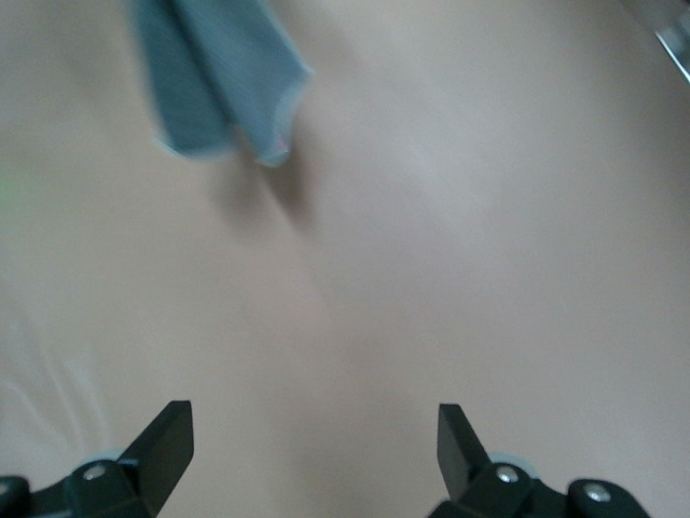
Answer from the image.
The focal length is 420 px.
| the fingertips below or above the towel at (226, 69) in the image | Below. |
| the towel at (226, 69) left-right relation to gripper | Left. |
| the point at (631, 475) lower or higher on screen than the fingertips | Lower. |
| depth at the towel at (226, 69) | 0.408 meters. |
